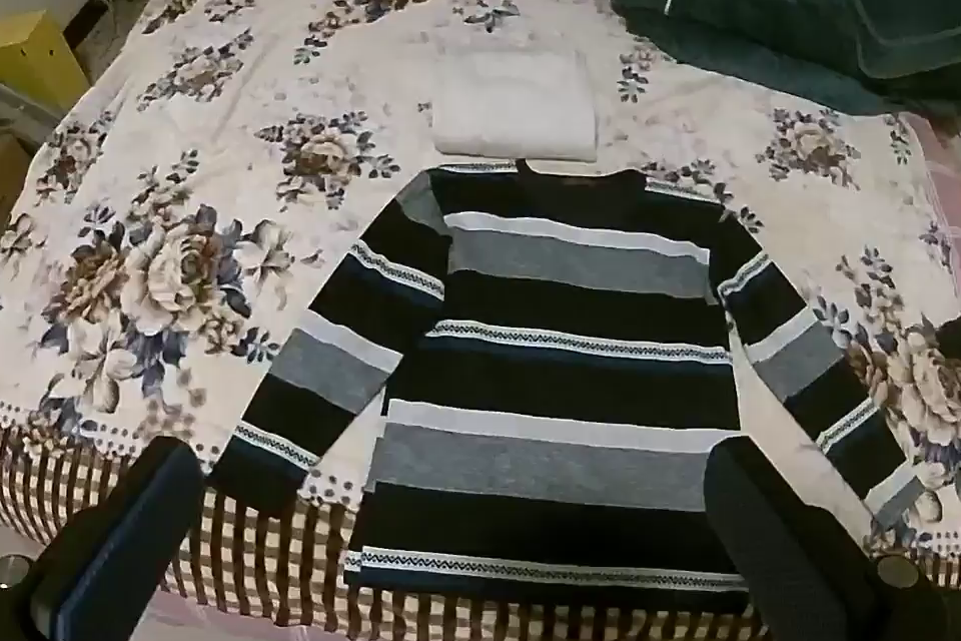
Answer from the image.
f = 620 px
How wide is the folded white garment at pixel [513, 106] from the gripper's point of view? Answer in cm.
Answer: About 24.9 centimetres, judging by the image.
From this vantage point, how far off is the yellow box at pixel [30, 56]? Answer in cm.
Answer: I'd estimate 140.6 centimetres.
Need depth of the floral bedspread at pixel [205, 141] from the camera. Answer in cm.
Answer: 95.1 centimetres.
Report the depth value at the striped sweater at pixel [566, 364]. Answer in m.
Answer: Maybe 0.761 metres.
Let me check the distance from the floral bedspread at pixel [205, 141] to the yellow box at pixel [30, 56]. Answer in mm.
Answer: Around 1018 millimetres.
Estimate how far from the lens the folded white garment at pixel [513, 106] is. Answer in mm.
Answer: That's 907 millimetres.
